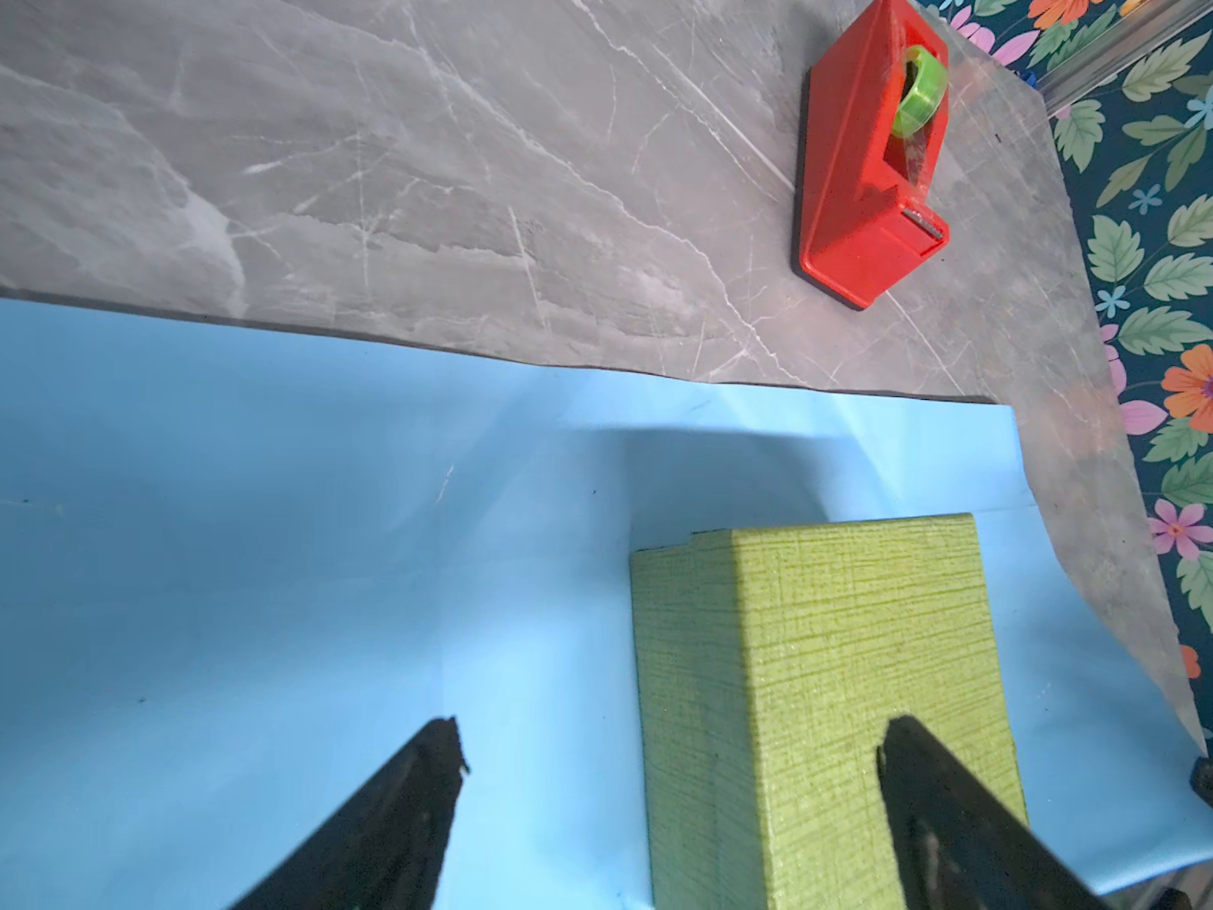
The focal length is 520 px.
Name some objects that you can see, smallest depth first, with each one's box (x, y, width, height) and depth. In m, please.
- green box: [631, 515, 396, 395], 0.153 m
- green tape roll: [892, 45, 56, 94], 0.283 m

